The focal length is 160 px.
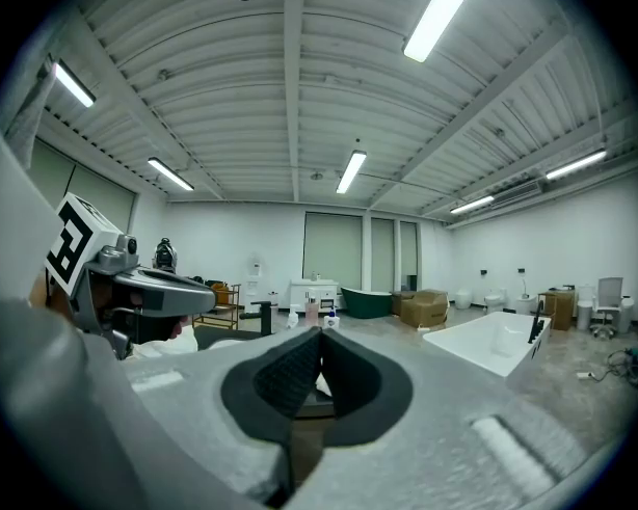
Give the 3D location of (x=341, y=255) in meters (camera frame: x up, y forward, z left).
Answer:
(-0.001, 4.100, -0.586)

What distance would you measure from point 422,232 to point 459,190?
5.768ft

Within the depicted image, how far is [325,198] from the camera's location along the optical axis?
12.491 ft

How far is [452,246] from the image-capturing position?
4.367m

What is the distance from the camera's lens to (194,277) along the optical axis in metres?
3.411

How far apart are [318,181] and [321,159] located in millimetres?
719

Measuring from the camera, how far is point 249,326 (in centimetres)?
258.5

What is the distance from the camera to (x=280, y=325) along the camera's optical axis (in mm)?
2806

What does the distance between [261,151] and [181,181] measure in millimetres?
1682

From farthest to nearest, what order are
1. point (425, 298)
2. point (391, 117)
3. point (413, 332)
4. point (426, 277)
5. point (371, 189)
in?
point (426, 277), point (371, 189), point (425, 298), point (413, 332), point (391, 117)

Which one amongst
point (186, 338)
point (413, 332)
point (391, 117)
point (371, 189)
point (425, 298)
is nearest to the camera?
point (186, 338)

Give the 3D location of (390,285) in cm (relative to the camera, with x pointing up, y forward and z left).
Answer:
(-86.6, 422.3, -201.8)

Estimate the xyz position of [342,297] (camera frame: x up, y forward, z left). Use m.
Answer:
(-1.050, 3.790, -0.573)

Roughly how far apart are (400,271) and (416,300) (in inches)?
51.48

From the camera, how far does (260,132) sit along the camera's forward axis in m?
1.769

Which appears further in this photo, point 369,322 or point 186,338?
point 369,322

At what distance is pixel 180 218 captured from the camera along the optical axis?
351.5 centimetres

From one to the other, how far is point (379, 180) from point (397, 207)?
4.867 feet

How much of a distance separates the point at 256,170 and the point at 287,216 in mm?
1392

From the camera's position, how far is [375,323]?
301.1cm

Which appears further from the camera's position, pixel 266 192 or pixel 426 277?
pixel 426 277

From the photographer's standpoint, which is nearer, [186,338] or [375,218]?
[186,338]

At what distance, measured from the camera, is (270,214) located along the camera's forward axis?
3.821 m
